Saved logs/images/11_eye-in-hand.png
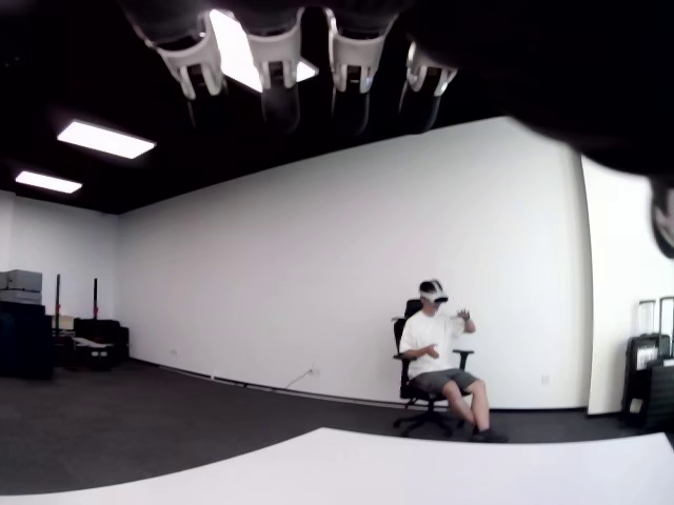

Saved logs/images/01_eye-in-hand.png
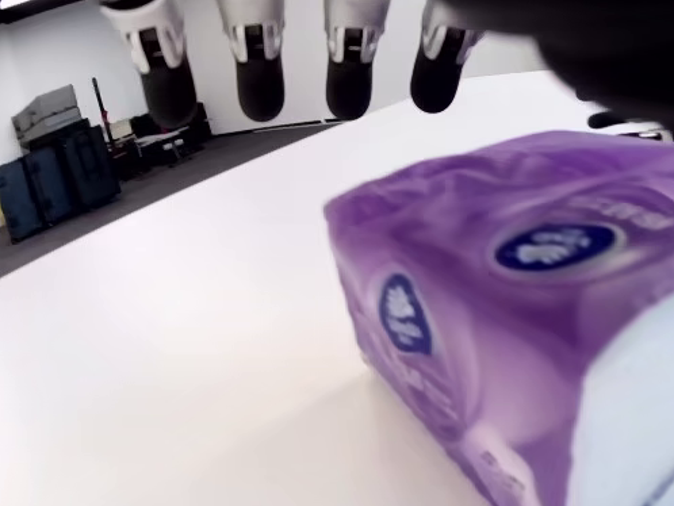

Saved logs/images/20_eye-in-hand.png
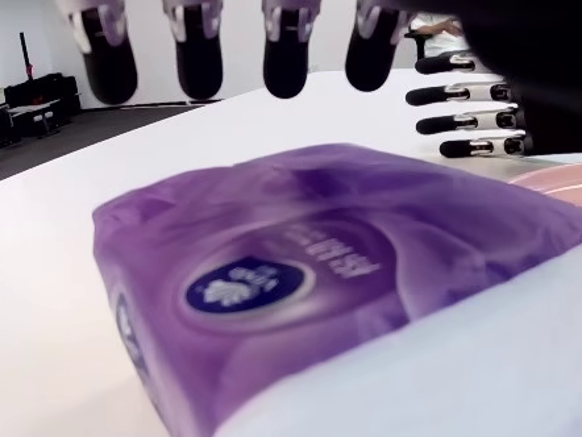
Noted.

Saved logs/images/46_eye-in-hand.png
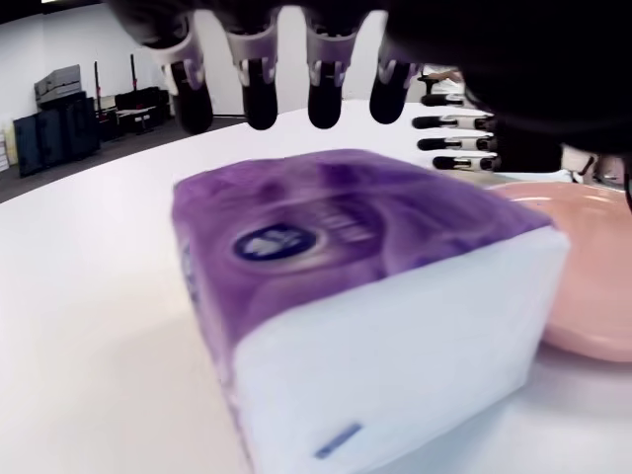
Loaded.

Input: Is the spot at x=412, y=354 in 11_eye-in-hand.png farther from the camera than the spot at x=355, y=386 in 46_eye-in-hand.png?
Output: yes
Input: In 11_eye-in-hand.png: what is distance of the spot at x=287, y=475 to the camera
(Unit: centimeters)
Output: about 68 centimetres
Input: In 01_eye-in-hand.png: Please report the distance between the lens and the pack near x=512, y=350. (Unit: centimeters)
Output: about 8 centimetres
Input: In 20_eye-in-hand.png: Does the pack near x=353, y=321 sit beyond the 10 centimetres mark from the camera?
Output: no
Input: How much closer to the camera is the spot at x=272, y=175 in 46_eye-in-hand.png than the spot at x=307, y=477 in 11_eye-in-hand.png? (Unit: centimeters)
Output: 52 centimetres
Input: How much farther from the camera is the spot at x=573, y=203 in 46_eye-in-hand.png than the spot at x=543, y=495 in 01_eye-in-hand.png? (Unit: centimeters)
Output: 17 centimetres
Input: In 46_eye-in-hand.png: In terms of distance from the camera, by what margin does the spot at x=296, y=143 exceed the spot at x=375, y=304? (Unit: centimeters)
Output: about 49 centimetres
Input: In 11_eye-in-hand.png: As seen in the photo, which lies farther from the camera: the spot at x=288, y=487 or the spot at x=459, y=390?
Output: the spot at x=459, y=390
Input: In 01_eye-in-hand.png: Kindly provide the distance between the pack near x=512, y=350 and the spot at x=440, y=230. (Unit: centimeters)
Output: about 4 centimetres
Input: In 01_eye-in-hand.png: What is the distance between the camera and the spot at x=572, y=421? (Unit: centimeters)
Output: about 7 centimetres
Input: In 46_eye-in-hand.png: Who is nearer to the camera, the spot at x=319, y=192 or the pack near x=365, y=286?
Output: the pack near x=365, y=286
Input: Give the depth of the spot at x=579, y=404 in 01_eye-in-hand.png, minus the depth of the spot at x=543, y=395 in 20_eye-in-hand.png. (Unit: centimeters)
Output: -3 centimetres
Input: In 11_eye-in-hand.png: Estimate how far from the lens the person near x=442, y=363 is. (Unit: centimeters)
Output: about 364 centimetres
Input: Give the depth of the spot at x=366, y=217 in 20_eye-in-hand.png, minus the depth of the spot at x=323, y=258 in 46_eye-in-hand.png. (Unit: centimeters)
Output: 2 centimetres
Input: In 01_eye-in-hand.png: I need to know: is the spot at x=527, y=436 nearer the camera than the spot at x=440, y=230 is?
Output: yes
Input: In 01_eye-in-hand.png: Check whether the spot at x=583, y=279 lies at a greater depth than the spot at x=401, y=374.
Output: no
